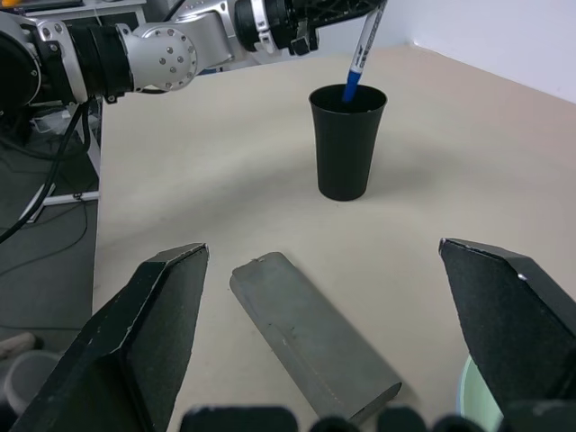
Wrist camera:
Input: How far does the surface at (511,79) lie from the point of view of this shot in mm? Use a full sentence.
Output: The distance from the camera to the surface at (511,79) is 648mm.
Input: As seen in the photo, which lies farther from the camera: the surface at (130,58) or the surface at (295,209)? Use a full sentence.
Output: Seen from the camera, of the surface at (130,58) and the surface at (295,209) the further one is the surface at (295,209).
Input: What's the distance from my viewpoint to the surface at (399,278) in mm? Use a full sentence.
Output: Measured from the camera, the surface at (399,278) is 308mm away.
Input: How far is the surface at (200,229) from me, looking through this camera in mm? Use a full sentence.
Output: The distance from the camera to the surface at (200,229) is 372mm.
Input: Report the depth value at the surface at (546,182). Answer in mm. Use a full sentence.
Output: The distance between the lens and the surface at (546,182) is 406mm.
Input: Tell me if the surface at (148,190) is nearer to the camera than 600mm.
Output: yes
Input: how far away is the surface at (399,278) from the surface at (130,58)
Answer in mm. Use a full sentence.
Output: The surface at (130,58) and the surface at (399,278) sit about 291mm from each other.
